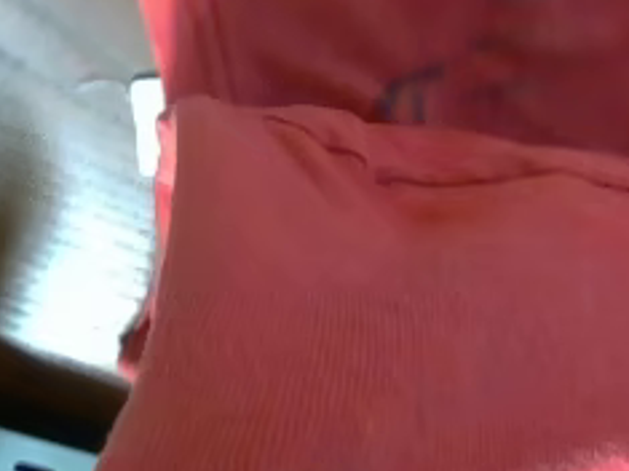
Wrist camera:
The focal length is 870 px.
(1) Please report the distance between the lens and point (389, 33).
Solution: 29.2cm
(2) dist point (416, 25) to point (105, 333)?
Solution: 15.2cm
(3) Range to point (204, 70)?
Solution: 27.7cm
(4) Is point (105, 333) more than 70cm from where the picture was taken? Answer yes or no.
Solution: No
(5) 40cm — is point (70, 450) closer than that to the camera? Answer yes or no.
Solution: Yes
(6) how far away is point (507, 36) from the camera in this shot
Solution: 30.2cm
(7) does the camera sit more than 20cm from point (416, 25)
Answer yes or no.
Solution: Yes
